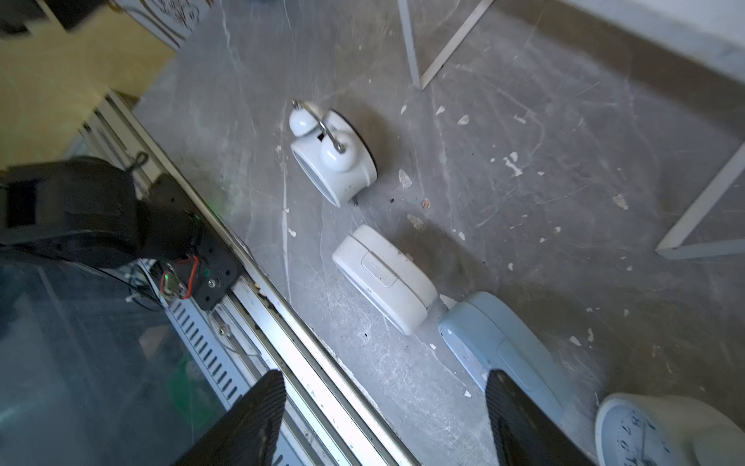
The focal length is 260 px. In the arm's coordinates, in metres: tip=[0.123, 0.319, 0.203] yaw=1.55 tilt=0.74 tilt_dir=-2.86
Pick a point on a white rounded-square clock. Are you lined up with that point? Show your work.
White rounded-square clock: at (383, 278)
Spot straight below the gripper: (428, 331)
Offset right in the picture ≈ -0.024 m
Offset up in the picture ≈ 0.044 m
Picture right, in the arm's axes = (cos(yaw), sin(yaw)) = (cos(1.55), sin(1.55)) = (0.021, 1.000)
Picture up, in the arm's axes = (-sin(yaw), cos(yaw)) = (-1.000, 0.021)
Move = offset right × picture right + offset up × picture up = -0.024 × (0.021, 1.000) + 0.044 × (-1.000, 0.021) = (-0.045, -0.023) m
Goal = tip + move = (0.123, 0.319) + (-0.045, -0.023) = (0.078, 0.296) m
Length of the move = √((-0.045)² + (-0.023)²) = 0.051 m
Lined up (within 0.02 m)? 0.051 ≥ 0.02, so no
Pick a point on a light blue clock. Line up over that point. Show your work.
Light blue clock: at (503, 339)
Spot straight below the gripper: (428, 331)
Offset right in the picture ≈ 0.056 m
Offset up in the picture ≈ 0.005 m (measured parallel to the ground, though from here the point appears below the landing spot)
Picture right, in the arm's axes = (cos(yaw), sin(yaw)) = (cos(1.55), sin(1.55)) = (0.021, 1.000)
Picture up, in the arm's axes = (-sin(yaw), cos(yaw)) = (-1.000, 0.021)
Move = offset right × picture right + offset up × picture up = 0.056 × (0.021, 1.000) + 0.005 × (-1.000, 0.021) = (-0.004, 0.056) m
Goal = tip + move = (0.123, 0.319) + (-0.004, 0.056) = (0.119, 0.375) m
Length of the move = √((-0.004)² + 0.056²) = 0.056 m
Lined up to begin with (within 0.02 m)? 0.056 ≥ 0.02, so no
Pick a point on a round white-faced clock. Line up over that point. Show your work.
Round white-faced clock: at (660, 427)
Spot straight below the gripper: (428, 331)
Offset right in the picture ≈ 0.160 m
Offset up in the picture ≈ -0.051 m
Picture right, in the arm's axes = (cos(yaw), sin(yaw)) = (cos(1.55), sin(1.55)) = (0.021, 1.000)
Picture up, in the arm's axes = (-sin(yaw), cos(yaw)) = (-1.000, 0.021)
Move = offset right × picture right + offset up × picture up = 0.160 × (0.021, 1.000) + (-0.051) × (-1.000, 0.021) = (0.054, 0.159) m
Goal = tip + move = (0.123, 0.319) + (0.054, 0.159) = (0.177, 0.478) m
Length of the move = √(0.054² + 0.159²) = 0.168 m
Lined up to begin with (within 0.02 m)? 0.168 ≥ 0.02, so no
